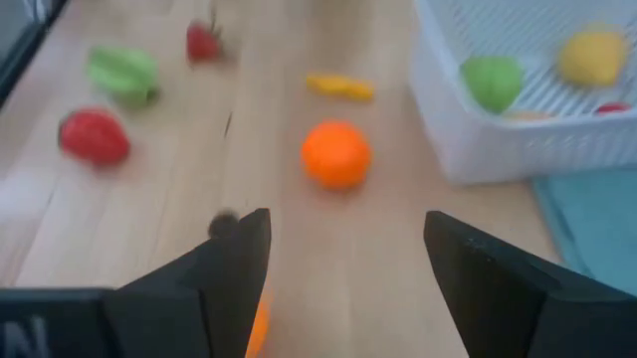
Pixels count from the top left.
**Question:** If a person nudged the green ball at pixel column 492, row 73 into line with the gripper, toward which side of the image would they nudge it?
**Answer:** left

**Question:** From what you can see on screen, is the green ball at pixel column 492, row 73 up or down from the orange fruit at pixel column 334, row 150?
**Answer:** up

**Question:** Do your fingertips sit left of the basket at pixel column 492, row 149?
**Answer:** yes

**Question:** Versus the orange fruit at pixel column 334, row 150, is the green ball at pixel column 492, row 73 further right or further left in the image?
**Answer:** right

